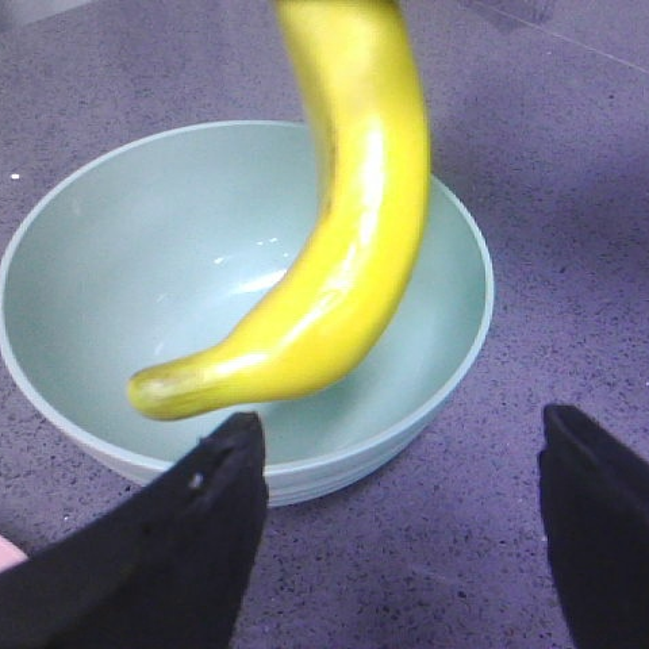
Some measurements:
the green bowl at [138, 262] distance along gripper axis (cm): 21.6
the banana left-right relation to gripper: left
approach-axis distance from fingertips to the banana (cm): 10.6
side offset from the gripper to the green bowl (cm; use signs: + is left): +12.5
